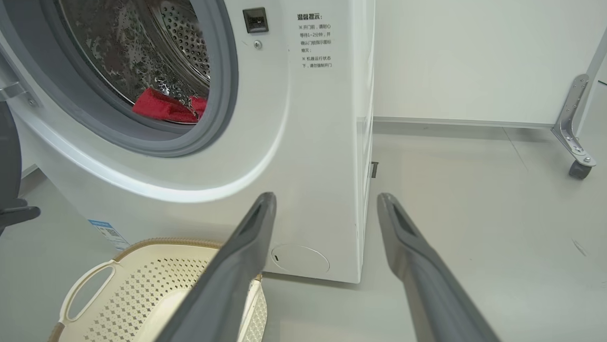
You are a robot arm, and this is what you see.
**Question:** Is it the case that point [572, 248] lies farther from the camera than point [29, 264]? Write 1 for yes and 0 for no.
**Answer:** 0

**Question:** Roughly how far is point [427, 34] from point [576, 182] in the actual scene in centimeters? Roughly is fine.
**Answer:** 55 cm.

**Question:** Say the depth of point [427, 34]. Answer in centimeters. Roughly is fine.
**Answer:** 66 cm.

